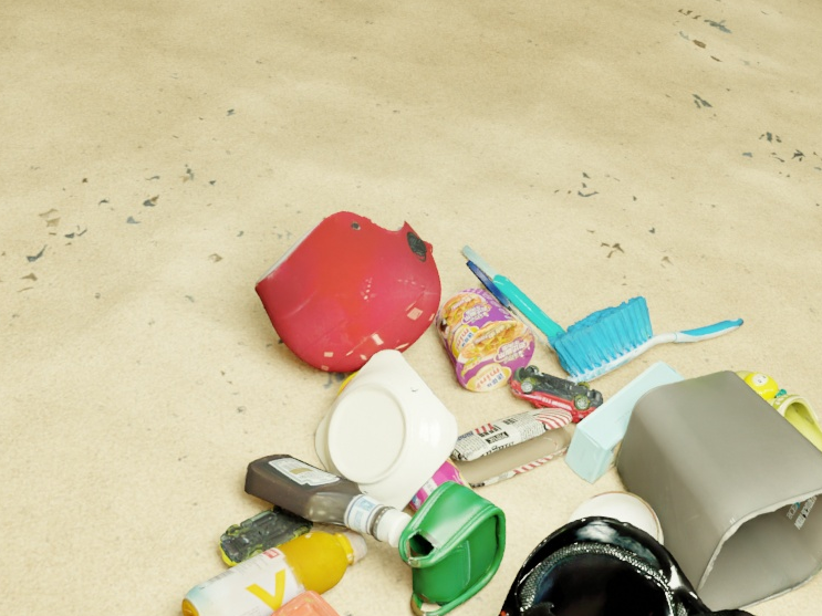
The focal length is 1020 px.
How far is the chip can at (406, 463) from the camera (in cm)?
117.4
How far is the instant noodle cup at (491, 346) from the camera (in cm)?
129.4
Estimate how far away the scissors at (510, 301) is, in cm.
134.7
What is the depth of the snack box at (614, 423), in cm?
126.6
